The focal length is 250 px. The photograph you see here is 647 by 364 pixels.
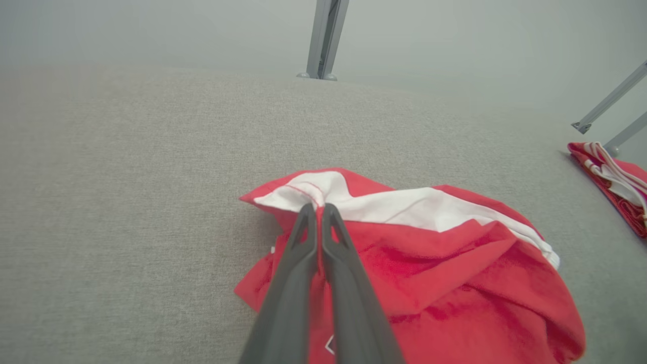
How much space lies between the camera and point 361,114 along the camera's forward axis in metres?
0.329

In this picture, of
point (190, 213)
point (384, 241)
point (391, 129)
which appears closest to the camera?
point (384, 241)

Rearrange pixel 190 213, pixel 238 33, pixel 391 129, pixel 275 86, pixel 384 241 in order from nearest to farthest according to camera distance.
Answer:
1. pixel 384 241
2. pixel 190 213
3. pixel 391 129
4. pixel 275 86
5. pixel 238 33

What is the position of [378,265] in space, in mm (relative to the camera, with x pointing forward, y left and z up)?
(146, -33, -52)

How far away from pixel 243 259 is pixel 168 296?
0.164ft

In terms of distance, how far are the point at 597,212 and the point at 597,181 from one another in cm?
7.5

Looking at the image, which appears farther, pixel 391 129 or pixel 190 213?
pixel 391 129

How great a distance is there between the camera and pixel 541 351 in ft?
0.463

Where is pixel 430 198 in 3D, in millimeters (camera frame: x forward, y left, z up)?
(173, -75, -15)

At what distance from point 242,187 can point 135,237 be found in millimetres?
84

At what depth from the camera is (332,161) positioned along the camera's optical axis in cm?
25.6

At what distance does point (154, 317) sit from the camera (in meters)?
0.148

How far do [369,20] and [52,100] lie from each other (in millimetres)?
585

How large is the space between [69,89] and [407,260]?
393mm

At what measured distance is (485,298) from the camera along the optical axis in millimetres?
159

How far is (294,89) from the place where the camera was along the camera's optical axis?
1.170 ft

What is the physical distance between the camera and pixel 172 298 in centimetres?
15.6

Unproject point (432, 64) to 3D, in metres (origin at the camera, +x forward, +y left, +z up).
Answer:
(0.671, -0.301, 0.308)

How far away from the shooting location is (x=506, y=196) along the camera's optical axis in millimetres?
279

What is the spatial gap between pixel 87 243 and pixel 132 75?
24.3cm

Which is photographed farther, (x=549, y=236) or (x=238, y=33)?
(x=238, y=33)

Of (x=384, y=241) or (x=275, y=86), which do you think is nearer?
(x=384, y=241)

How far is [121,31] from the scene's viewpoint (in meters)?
0.500
